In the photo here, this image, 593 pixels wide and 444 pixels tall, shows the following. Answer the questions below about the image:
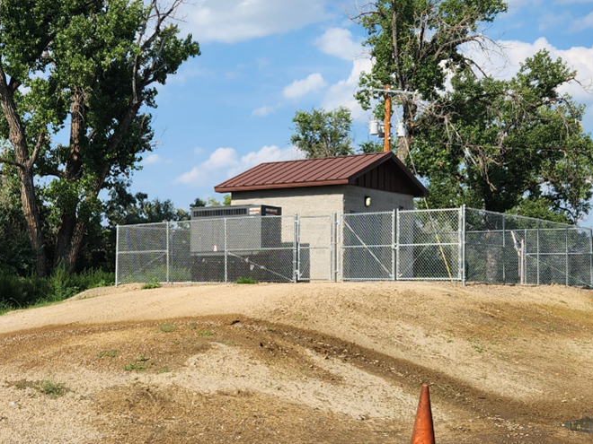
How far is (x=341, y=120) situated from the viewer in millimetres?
47911

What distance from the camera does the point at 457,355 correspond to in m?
12.5

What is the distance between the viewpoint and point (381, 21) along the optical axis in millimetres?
34133

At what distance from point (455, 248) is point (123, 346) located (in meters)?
15.3

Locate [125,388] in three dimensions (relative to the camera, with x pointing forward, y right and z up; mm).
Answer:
(8912, -2052, -2006)

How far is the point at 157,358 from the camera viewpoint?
10065 mm

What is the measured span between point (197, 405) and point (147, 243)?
1580cm

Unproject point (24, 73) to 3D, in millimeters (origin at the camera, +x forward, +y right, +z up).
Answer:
(27377, -9980, 5479)

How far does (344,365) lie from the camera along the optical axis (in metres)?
10.9

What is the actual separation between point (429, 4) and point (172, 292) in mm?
21746

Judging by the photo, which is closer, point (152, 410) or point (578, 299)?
point (152, 410)

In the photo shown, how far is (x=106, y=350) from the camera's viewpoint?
10.4 m

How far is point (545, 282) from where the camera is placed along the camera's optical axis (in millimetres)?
24259

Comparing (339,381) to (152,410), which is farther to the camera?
(339,381)

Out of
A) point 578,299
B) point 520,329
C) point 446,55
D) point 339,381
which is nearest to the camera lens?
point 339,381

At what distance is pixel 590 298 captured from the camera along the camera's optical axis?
2083cm

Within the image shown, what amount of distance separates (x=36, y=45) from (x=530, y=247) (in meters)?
19.4

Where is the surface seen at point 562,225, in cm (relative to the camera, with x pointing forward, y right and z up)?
(2717, 986, -13)

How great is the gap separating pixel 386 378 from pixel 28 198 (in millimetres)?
21033

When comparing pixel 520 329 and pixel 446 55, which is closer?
pixel 520 329

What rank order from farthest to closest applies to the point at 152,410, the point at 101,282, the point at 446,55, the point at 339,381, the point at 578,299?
the point at 446,55, the point at 101,282, the point at 578,299, the point at 339,381, the point at 152,410

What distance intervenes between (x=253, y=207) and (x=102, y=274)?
7642 mm

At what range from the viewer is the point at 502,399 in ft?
34.5
